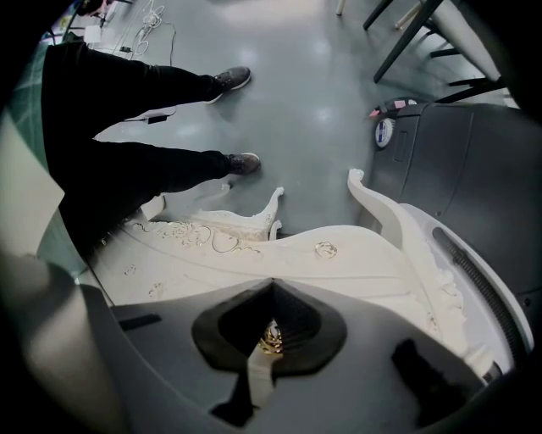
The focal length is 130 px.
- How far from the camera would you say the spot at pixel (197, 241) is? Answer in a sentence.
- The photo places the spot at pixel (197, 241) at a depth of 20.2 centimeters.
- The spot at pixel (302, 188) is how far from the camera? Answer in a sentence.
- From where the picture was taken, the spot at pixel (302, 188) is about 70.9 centimeters away.
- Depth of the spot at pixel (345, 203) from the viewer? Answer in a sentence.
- The camera is separated from the spot at pixel (345, 203) by 70.1 centimeters.
